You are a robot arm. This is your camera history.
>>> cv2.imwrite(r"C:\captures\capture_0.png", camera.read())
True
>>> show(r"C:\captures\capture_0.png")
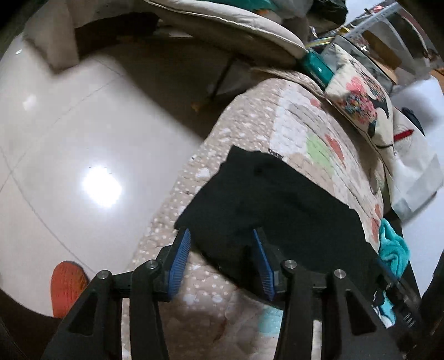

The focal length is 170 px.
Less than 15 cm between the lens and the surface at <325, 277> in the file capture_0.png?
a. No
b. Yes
b
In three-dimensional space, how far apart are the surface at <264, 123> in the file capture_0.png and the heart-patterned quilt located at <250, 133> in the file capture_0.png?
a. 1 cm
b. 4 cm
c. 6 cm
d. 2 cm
b
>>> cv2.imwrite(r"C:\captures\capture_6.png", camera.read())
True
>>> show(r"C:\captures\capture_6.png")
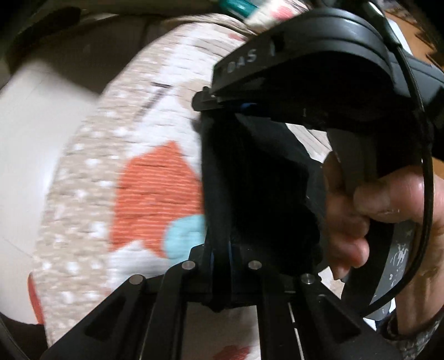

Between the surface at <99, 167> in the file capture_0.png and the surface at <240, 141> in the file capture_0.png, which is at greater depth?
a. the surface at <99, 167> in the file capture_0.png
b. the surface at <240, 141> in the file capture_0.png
a
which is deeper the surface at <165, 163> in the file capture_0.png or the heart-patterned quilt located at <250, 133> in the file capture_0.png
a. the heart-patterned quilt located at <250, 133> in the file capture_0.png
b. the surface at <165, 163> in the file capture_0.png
b
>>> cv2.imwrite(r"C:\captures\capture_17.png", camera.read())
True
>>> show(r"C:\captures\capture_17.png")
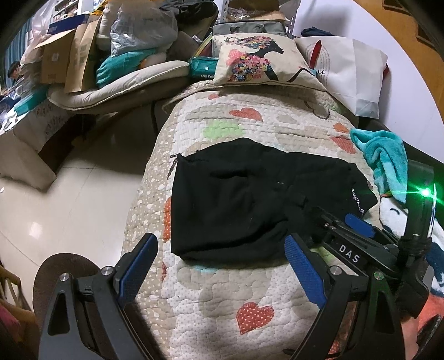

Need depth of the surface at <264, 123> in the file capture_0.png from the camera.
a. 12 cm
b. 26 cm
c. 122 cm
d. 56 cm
b
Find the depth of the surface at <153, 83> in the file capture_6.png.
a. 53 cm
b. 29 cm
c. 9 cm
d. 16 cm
d
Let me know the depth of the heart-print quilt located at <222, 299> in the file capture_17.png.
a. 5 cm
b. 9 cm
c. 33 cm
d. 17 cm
d
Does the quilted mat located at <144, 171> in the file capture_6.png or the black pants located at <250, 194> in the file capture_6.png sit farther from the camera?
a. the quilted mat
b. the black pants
b
